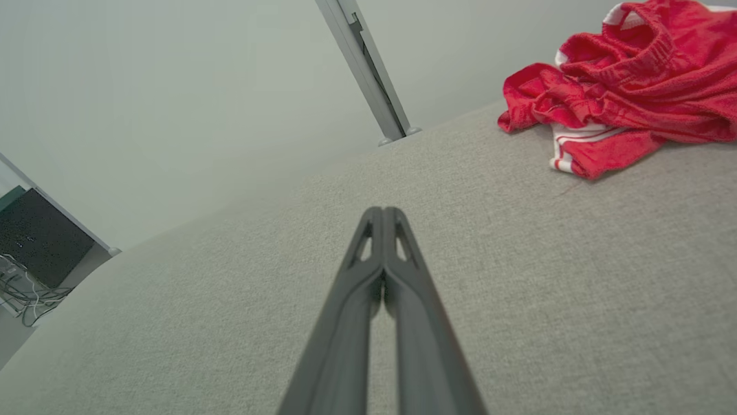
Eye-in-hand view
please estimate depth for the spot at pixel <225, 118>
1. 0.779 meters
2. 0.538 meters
1

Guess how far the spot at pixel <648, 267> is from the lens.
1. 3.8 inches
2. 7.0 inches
2

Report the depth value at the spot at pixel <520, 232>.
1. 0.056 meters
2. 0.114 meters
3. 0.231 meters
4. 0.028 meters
3

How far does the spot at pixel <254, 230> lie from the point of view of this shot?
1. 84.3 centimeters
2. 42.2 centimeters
2

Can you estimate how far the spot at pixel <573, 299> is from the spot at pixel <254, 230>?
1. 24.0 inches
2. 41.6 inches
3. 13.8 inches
3

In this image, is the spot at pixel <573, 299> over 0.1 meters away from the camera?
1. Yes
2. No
1

